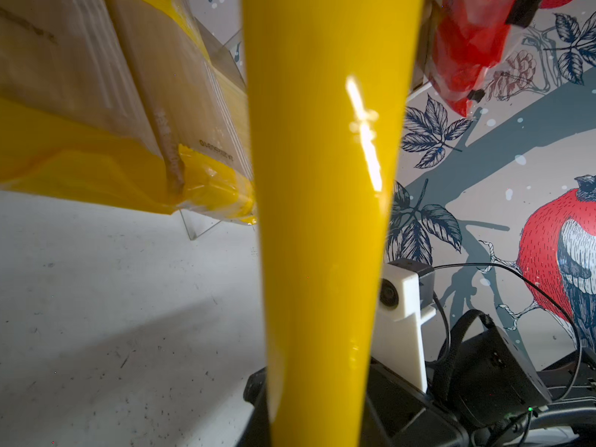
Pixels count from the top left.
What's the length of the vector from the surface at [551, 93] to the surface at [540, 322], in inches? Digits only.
18.7

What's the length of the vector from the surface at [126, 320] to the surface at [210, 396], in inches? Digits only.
4.5

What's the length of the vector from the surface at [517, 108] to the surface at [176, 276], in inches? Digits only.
29.9

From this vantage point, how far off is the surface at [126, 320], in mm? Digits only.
243

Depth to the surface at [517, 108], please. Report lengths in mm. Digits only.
550

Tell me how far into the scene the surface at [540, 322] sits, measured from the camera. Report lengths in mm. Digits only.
535

